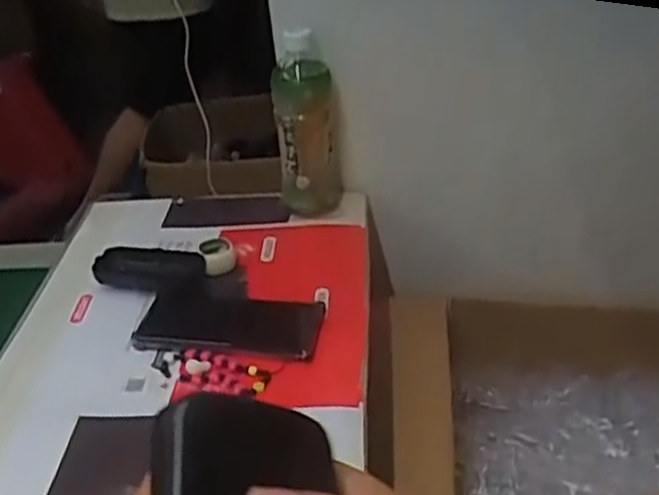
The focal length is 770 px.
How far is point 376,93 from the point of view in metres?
0.632

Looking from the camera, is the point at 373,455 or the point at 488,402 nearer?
the point at 488,402

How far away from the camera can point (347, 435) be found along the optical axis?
0.608 meters

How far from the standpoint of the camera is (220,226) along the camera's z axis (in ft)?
2.839

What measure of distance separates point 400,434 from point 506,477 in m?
0.224

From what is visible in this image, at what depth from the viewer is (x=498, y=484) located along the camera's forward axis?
834 millimetres

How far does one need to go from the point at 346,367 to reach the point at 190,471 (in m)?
0.495

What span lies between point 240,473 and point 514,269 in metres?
0.815

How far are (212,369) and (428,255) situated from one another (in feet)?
1.219

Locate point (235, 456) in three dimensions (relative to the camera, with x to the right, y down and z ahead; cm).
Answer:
(-2.4, 5.4, 19.7)

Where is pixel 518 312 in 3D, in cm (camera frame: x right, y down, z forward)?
(22.1, 7.6, 91.5)

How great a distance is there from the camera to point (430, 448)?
1062 millimetres

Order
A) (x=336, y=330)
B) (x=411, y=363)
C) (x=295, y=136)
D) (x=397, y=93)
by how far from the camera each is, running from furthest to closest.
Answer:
1. (x=411, y=363)
2. (x=295, y=136)
3. (x=336, y=330)
4. (x=397, y=93)

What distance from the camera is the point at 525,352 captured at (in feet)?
3.074

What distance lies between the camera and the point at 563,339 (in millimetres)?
914

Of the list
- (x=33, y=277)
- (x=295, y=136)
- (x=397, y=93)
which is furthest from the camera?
(x=33, y=277)

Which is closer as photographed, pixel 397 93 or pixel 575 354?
pixel 397 93

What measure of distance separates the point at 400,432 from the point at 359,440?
44.8cm

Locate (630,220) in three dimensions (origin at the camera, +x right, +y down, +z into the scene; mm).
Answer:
(347, -32, 907)

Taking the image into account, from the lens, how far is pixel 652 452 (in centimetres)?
86.1

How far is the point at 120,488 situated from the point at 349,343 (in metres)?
0.234

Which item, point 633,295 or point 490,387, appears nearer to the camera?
point 490,387

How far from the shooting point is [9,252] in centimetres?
94.6
